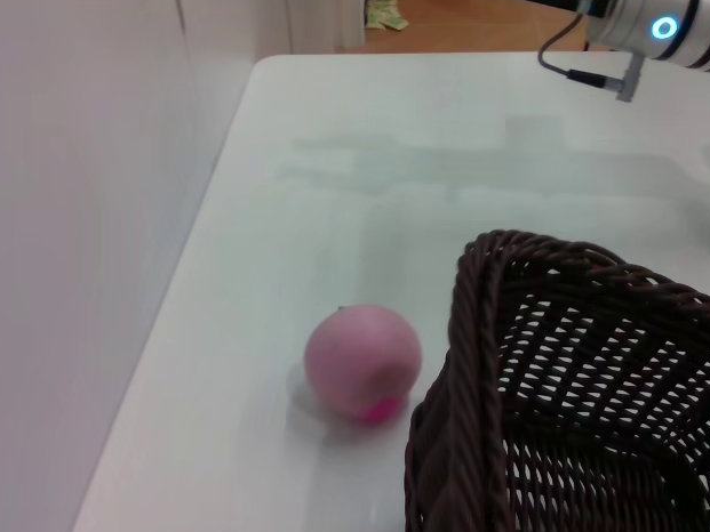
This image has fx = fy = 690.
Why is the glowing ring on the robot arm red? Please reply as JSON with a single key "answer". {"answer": "The glowing ring isn't red; it is blue."}
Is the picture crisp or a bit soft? A bit soft and blurry
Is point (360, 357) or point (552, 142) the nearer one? point (360, 357)
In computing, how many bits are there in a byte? Eight bits
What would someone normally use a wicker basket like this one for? It is normally used for holding or carrying things.
